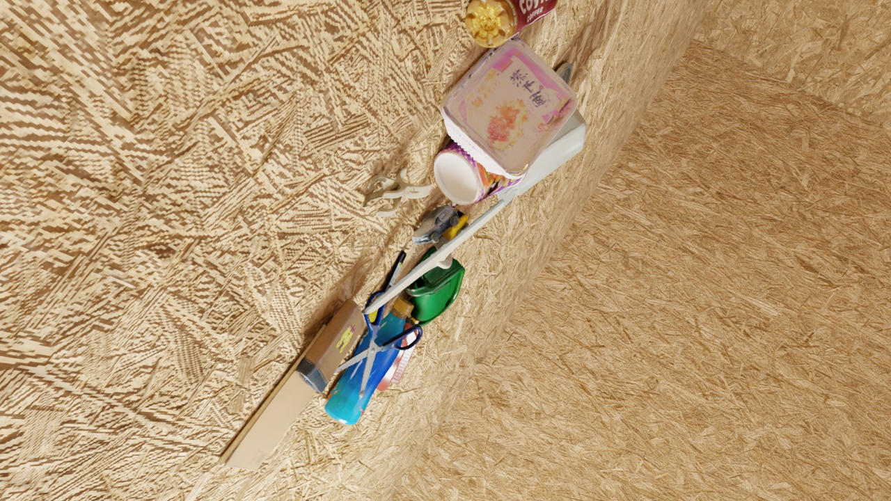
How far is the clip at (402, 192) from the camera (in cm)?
75.1
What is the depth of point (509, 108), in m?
0.797
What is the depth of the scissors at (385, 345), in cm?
97.3
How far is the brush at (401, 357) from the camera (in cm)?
110.8
